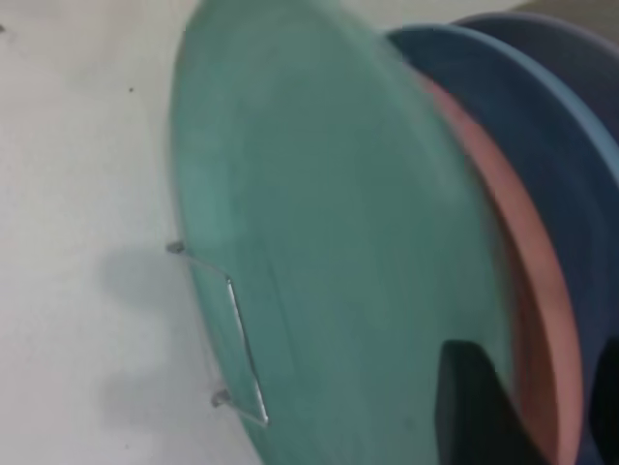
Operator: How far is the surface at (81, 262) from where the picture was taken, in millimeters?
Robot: 303
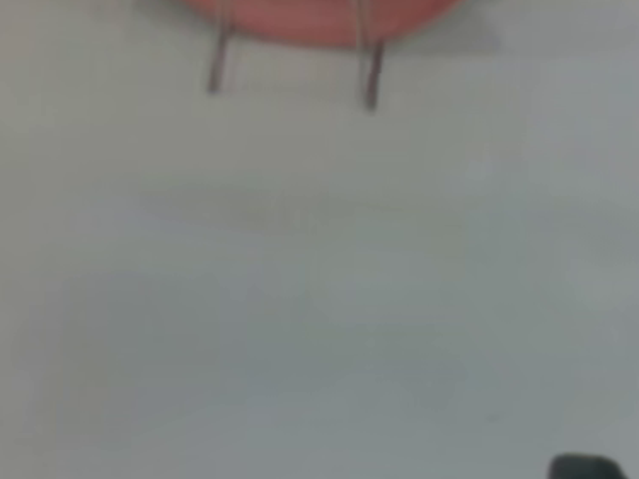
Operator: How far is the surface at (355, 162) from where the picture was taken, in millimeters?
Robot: 532
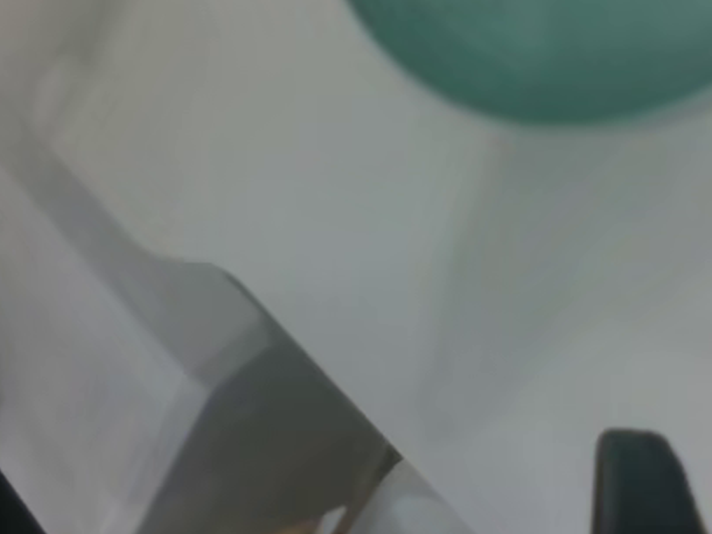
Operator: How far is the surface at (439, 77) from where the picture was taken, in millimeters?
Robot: 347
